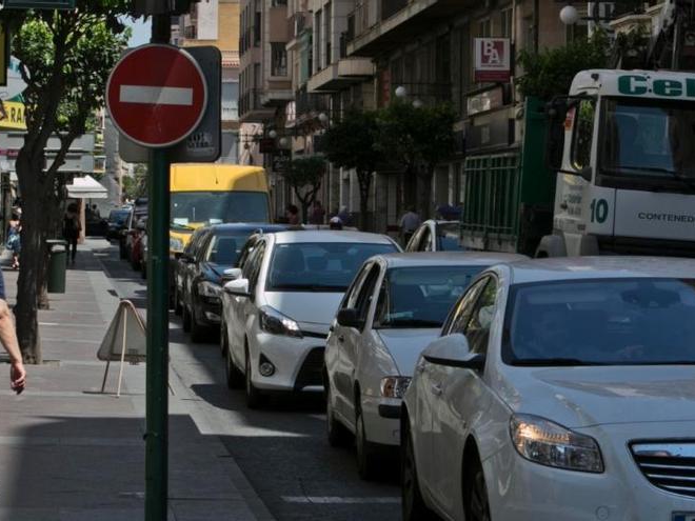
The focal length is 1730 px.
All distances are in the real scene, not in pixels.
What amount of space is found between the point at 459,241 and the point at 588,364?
15025 millimetres

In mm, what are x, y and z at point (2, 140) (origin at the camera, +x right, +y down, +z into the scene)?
(-8077, -2812, 40519)

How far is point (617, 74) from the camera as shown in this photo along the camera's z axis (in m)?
16.3

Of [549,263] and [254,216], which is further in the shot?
[254,216]

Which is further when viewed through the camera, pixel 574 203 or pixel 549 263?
pixel 574 203

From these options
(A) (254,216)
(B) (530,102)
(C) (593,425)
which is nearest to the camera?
(C) (593,425)

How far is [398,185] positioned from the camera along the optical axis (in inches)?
2347

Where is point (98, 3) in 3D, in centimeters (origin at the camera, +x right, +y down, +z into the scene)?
(-260, -268, 1806)

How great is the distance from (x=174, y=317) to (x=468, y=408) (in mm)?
22642

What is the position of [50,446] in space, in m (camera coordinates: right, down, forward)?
(-2.11, 1.32, 12.26)

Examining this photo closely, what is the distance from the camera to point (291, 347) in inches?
610

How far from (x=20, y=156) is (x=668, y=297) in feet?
39.0

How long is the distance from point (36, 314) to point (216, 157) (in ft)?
34.4

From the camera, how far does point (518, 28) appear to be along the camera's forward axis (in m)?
41.2

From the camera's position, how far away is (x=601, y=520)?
6.51 meters

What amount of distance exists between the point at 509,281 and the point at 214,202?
26994mm

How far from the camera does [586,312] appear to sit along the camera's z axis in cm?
805

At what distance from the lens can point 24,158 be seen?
739 inches

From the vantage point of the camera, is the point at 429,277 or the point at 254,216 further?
the point at 254,216

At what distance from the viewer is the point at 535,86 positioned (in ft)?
100

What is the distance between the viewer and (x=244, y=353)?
16.6m

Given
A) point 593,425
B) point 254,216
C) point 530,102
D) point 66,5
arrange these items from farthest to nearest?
point 254,216 > point 530,102 > point 66,5 > point 593,425

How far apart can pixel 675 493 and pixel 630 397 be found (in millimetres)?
565
